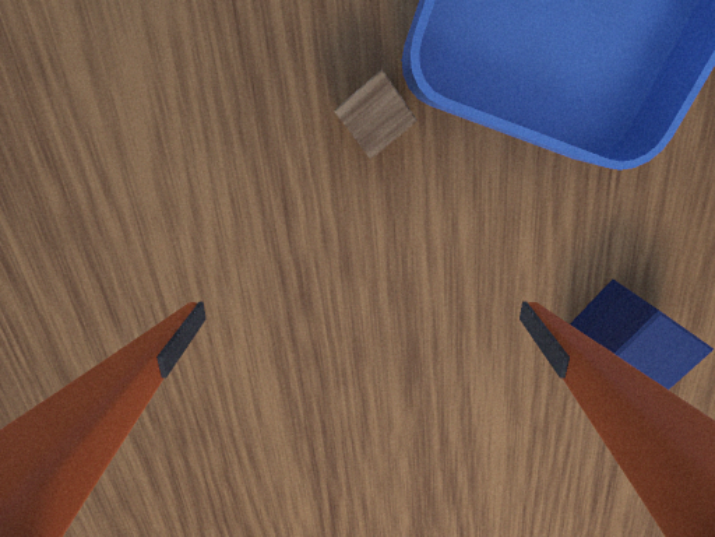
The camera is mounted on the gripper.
The block at (376, 115) to the cube at (641, 334), how far? In inches, please.
5.4 inches
From this vantage point, how far off is the block at (376, 115)? In inches, please.
5.8 inches
Give me the range from the camera to the cube at (641, 334). In inches, please.
6.7 inches
